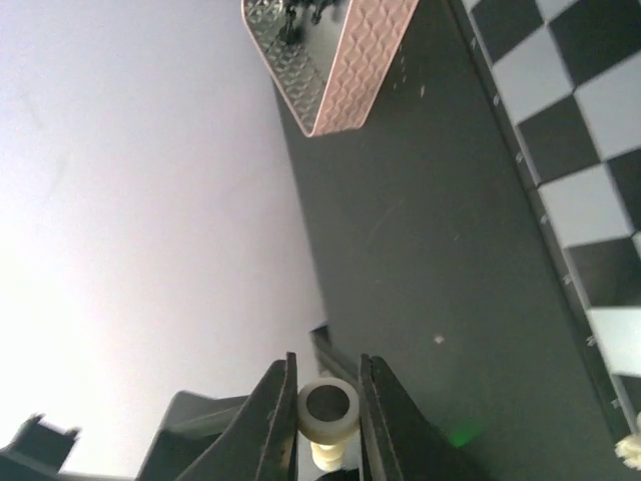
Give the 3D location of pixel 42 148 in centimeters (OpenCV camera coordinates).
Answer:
(-32.9, -11.1, 46.5)

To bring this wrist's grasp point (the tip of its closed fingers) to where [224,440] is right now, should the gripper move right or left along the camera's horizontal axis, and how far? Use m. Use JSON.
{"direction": "left", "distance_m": 0.016}

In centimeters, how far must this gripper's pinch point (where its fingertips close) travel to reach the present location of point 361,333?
39.3

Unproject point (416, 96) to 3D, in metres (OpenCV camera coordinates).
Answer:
(0.069, -0.101, 0.271)

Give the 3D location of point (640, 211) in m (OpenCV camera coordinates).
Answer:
(0.129, -0.012, 0.154)

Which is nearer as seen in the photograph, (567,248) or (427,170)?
(567,248)

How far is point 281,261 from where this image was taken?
61.0cm

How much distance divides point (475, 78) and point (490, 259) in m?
0.111

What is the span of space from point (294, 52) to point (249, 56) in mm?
195

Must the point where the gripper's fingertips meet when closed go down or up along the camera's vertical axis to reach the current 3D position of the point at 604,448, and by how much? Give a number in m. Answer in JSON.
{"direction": "down", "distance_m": 0.082}

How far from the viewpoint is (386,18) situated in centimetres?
24.6

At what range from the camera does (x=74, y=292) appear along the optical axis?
499 millimetres

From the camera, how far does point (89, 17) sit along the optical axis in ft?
1.535

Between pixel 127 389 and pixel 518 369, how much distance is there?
0.502 meters

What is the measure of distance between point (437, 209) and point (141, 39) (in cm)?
44.0

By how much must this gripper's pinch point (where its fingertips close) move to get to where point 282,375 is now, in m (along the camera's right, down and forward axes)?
(-0.010, -0.006, -0.017)

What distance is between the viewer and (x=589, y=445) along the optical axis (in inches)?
8.87

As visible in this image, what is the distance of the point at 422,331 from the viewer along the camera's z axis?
353 mm

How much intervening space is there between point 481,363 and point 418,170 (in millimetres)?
151

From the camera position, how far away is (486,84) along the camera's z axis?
201mm

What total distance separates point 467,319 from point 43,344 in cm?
50.6

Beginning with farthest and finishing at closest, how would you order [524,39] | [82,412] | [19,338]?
1. [82,412]
2. [19,338]
3. [524,39]

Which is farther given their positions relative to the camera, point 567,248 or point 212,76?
point 212,76

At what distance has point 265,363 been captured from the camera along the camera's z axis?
623mm

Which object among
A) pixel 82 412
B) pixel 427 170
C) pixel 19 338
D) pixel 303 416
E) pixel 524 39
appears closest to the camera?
pixel 303 416

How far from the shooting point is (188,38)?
1.690 feet

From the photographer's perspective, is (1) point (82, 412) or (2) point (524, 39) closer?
(2) point (524, 39)
